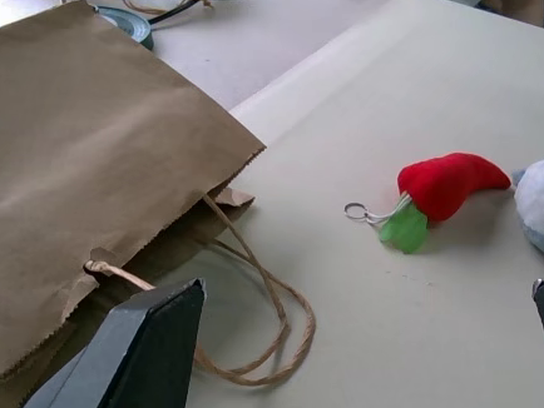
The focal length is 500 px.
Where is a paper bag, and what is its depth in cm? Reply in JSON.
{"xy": [74, 144], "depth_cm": 26.9}
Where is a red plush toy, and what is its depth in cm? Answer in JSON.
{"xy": [436, 184], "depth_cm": 31.2}
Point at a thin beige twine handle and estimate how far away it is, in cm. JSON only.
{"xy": [236, 376], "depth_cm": 24.8}
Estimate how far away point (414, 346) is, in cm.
27.3
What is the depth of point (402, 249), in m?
0.322
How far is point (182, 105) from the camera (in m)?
0.302
